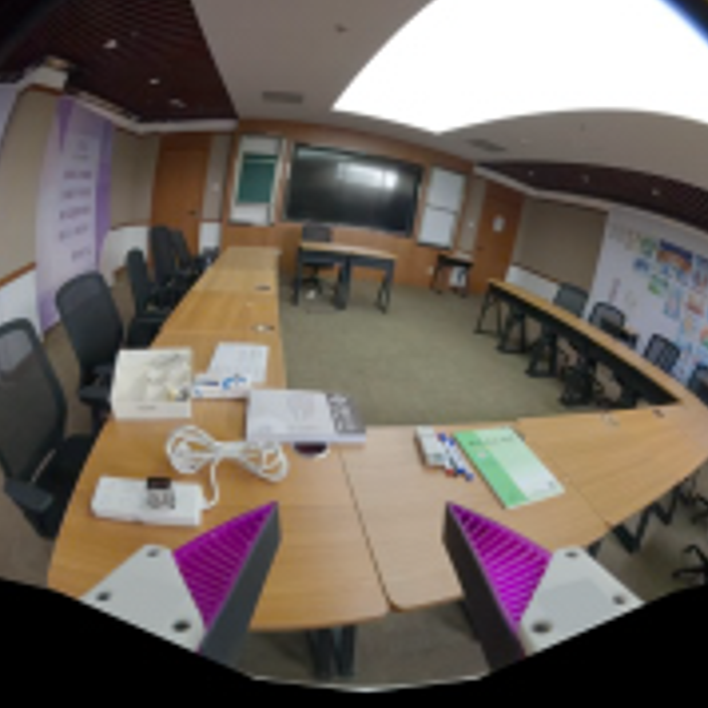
Which one is closer to the lens, the white box located at 153,379 or the point at 288,312, in this image?

The white box located at 153,379

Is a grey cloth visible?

No

If I drew a straight line from the point at 630,534 to the dark screen located at 340,188, how long would it be in cm?

585 centimetres

whats closer to the camera the point at 180,224 or the point at 216,109

The point at 216,109

Find a green-and-white booklet. Give the pixel, then the depth in cm.

515,467, 78 centimetres

